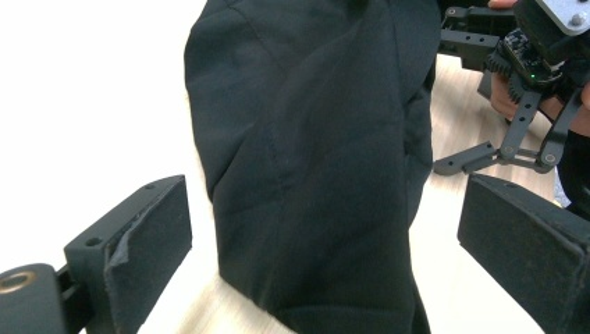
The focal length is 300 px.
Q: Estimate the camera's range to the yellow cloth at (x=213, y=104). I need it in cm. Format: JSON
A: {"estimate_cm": null}
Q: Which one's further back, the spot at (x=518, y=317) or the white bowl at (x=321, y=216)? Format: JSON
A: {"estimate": null}
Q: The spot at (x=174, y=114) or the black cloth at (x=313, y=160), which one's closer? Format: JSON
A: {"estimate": "black cloth at (x=313, y=160)"}
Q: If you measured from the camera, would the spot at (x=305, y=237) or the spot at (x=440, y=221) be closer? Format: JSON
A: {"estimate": "spot at (x=305, y=237)"}
